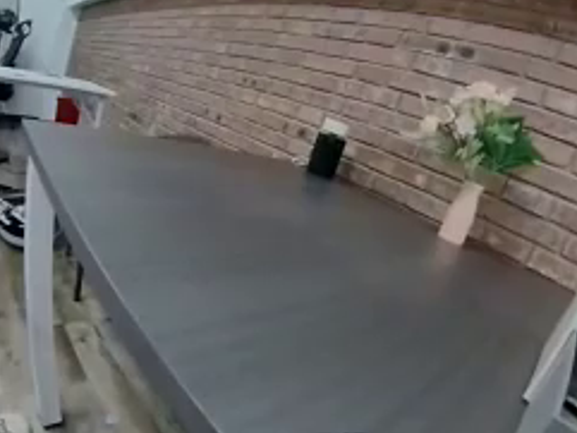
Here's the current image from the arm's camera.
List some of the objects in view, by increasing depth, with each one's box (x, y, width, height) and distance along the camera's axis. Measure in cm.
flower vase: [438, 179, 46, 67]; 72.8 cm
black cylindrical container: [306, 132, 39, 47]; 95.8 cm

